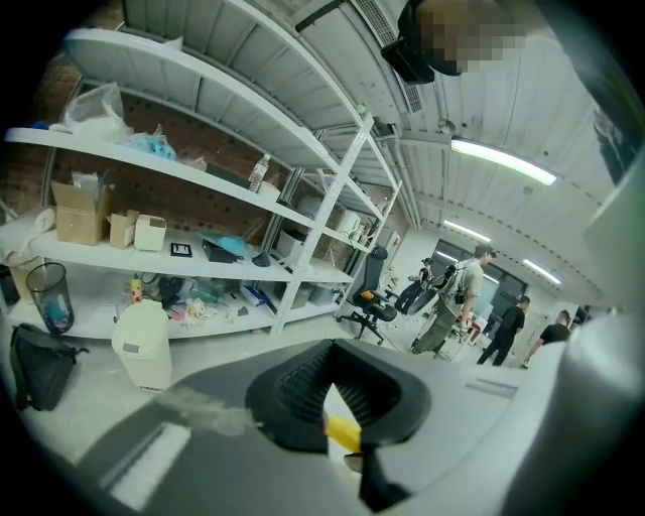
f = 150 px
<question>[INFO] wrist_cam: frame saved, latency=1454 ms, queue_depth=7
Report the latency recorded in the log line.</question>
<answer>1454 ms</answer>
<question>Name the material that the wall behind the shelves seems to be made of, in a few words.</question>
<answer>Reddish-brown brick</answer>
<question>Give me the depth of the office chair near (370, 297). (in cm)</question>
<answer>160</answer>
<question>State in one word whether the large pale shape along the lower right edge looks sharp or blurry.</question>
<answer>Blurry</answer>
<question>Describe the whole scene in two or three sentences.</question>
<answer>A wide-angle view shows a workshop-like room with tall white shelves on the left holding boxes, bags and assorted clutter. A dark gripper with something yellow near its tip is in the foreground, above a grey surface. Several people are standing further back on the right, near a black office chair, and another person's head is partly visible at the top.</answer>
